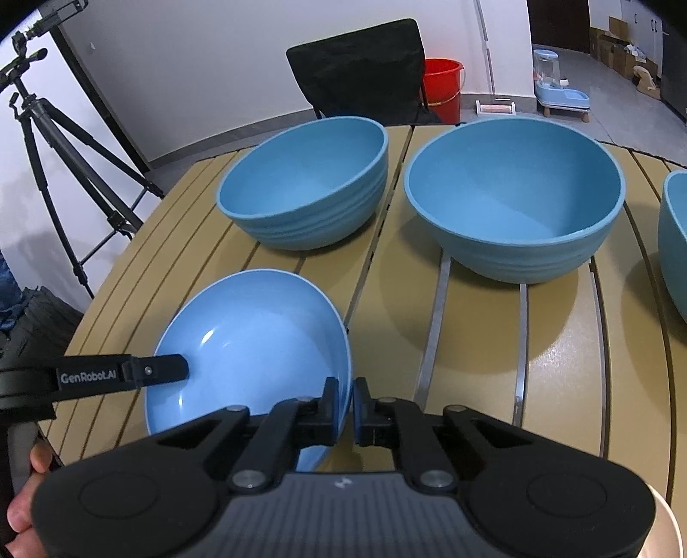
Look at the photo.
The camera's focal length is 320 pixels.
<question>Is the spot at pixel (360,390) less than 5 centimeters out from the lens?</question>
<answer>Nope</answer>
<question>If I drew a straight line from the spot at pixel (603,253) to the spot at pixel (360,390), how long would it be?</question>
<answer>Just about 21.9 centimeters.</answer>
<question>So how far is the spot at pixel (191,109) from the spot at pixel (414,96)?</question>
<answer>About 180.5 centimeters, straight-line.</answer>
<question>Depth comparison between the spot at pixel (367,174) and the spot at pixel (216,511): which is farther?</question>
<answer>The more distant is the spot at pixel (367,174).</answer>
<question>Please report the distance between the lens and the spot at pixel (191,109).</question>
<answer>Roughly 171.8 centimeters from the viewpoint.</answer>
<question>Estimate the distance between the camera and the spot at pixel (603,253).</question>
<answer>The depth is 18.4 centimeters.</answer>
